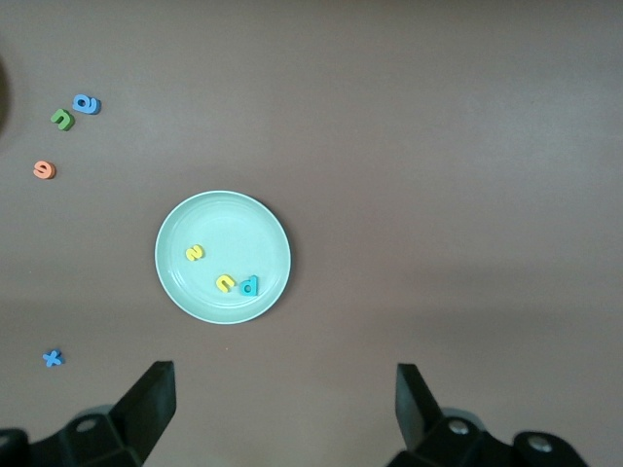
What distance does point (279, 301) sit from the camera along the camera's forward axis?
1.911 ft

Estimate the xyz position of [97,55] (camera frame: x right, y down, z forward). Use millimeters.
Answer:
(-309, -256, 533)

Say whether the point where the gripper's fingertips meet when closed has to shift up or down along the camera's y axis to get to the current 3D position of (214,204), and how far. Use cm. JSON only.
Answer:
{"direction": "up", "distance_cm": 10.4}

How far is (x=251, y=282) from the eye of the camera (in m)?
0.567

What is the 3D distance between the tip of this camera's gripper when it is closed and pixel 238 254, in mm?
418

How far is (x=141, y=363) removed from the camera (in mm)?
603

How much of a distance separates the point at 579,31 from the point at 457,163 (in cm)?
24.1

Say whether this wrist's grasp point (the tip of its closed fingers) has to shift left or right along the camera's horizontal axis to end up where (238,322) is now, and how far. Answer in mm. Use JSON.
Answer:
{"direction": "left", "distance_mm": 100}

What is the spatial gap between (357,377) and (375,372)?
2.9cm

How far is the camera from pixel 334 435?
615 millimetres

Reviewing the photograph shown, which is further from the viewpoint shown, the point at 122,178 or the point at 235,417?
the point at 235,417

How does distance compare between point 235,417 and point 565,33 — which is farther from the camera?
point 235,417

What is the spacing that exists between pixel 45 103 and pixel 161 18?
0.211 metres

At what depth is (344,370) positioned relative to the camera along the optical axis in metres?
0.598

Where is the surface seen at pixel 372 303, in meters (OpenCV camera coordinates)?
(0.090, 0.105, 0.580)

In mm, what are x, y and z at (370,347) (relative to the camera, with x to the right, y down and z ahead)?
(89, 177, 591)

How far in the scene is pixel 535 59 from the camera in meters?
0.524

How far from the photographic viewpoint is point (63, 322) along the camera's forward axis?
0.595 metres

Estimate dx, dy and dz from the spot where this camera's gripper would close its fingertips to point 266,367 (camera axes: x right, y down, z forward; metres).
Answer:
(-0.065, 0.151, 0.436)

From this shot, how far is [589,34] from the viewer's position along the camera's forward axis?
51.8 cm

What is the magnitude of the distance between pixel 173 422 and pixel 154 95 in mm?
518

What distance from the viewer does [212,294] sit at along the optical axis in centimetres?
57.7

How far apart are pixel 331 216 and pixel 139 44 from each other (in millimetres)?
368

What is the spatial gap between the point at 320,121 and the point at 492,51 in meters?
0.258
